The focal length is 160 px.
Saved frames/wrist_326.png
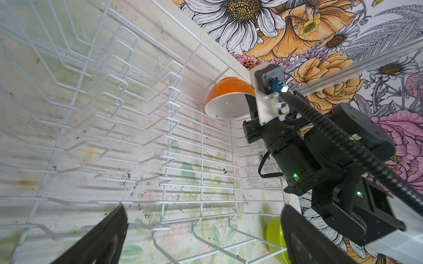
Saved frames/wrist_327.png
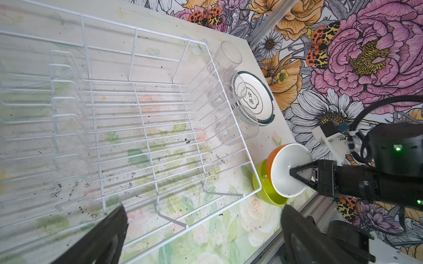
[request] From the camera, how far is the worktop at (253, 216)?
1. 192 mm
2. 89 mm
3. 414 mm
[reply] 3. 414 mm
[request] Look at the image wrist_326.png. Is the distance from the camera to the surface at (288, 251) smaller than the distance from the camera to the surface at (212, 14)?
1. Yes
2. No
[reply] 1. Yes
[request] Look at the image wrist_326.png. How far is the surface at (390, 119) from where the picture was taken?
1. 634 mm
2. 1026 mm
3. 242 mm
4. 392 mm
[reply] 1. 634 mm
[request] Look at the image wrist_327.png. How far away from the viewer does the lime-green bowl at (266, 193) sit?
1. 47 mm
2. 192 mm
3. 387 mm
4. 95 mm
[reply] 3. 387 mm
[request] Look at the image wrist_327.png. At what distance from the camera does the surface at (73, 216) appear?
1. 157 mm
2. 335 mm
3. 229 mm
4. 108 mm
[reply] 3. 229 mm
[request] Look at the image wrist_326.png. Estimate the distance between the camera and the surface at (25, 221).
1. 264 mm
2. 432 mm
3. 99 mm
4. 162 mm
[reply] 4. 162 mm
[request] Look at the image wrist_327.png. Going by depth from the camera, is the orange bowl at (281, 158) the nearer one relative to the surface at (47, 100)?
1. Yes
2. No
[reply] 2. No
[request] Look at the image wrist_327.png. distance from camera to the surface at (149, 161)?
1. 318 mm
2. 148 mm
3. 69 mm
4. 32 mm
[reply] 1. 318 mm
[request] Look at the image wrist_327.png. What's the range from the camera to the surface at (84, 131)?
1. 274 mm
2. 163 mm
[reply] 1. 274 mm
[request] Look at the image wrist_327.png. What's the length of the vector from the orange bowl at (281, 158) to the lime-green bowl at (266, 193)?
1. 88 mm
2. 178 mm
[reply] 1. 88 mm
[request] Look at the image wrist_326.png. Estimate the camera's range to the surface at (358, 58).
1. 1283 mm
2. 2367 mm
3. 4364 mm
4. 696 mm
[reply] 4. 696 mm
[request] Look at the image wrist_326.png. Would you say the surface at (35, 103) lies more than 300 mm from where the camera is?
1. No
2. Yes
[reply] 1. No
